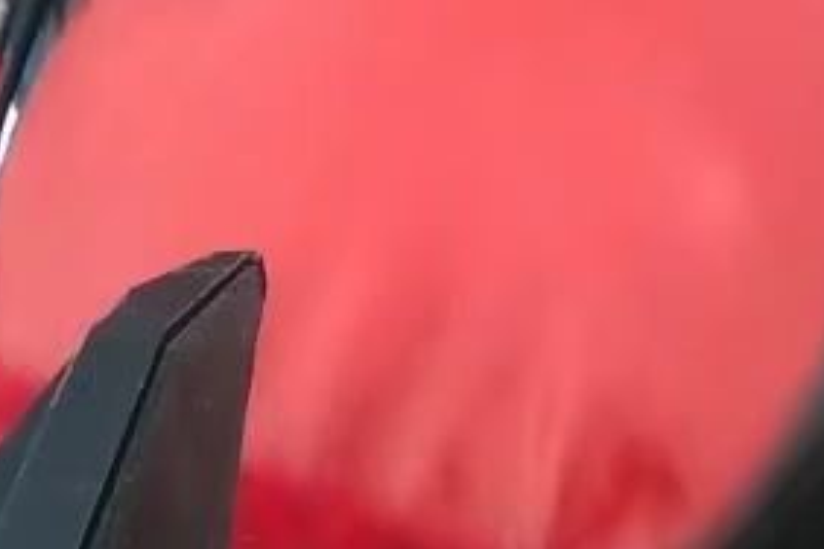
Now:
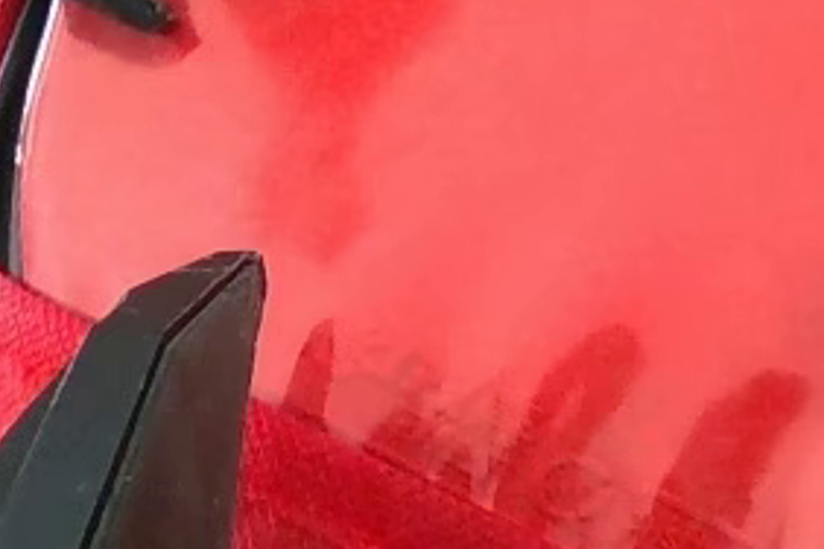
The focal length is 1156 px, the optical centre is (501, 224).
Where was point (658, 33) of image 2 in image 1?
[434, 148]
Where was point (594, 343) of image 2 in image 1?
[388, 368]
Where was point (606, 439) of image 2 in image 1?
[394, 435]
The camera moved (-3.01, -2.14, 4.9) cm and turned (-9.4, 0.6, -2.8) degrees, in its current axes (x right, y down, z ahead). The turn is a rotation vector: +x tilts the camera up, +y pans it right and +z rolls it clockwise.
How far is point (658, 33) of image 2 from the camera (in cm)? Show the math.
Match in image 1: (434, 148)
Lens distortion: small
Corrected for the turn = (434, 148) rotated by (9.4, -0.6, 2.8) degrees = (429, -50)
Disparity in x = 429 - 658 = -229 px
Pixels from centre = 429 - 501 = -72 px
Depth = (focal length * move right - pixels from centre * move ahead) / disparity = (1156 * (-3.01) - (-72) * 4.9) / (-229) = (-3479.56 - (-352.8)) / (-229) = -3126.76 / (-229) = 13.7 cm
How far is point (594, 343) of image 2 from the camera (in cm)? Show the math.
Match in image 1: (388, 368)
Lens distortion: small
Corrected for the turn = (388, 368) rotated by (9.4, -0.6, 2.8) degrees = (374, 172)
Disparity in x = 374 - 594 = -220 px
Pixels from centre = 374 - 501 = -127 px
Depth = (focal length * move right - pixels from centre * move ahead) / disparity = (1156 * (-3.01) - (-127) * 4.9) / (-220) = (-3479.56 - (-622.3)) / (-220) = -2857.26 / (-220) = 13.0 cm
